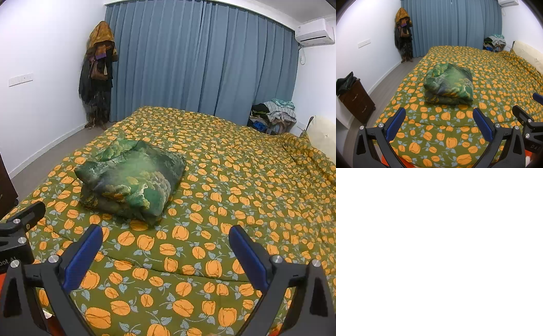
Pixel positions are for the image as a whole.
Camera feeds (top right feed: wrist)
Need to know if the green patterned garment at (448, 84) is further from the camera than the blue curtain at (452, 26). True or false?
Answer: false
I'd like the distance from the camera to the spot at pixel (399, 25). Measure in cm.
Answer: Looks like 153.5 cm.
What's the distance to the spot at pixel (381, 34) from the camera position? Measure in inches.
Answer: The spot at pixel (381, 34) sits about 50.9 in away.
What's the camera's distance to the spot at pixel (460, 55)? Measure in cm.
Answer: I'd estimate 111.8 cm.
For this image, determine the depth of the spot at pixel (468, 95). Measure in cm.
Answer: It's roughly 38.2 cm from the lens.
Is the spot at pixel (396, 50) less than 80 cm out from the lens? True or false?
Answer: false
